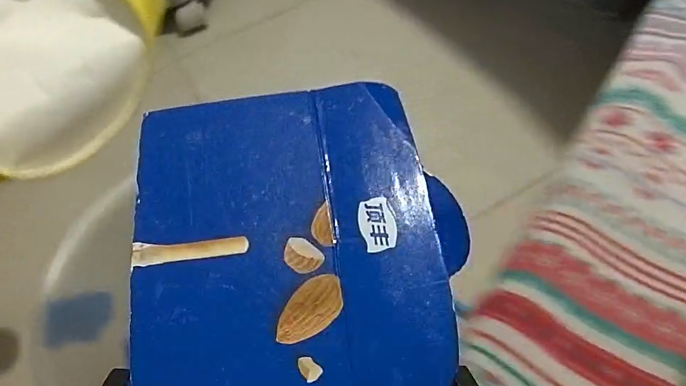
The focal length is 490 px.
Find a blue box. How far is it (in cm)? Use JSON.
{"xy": [284, 294], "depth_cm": 10.8}
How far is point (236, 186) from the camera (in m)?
0.121
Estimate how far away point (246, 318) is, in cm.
10.6
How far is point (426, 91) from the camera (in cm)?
69.9
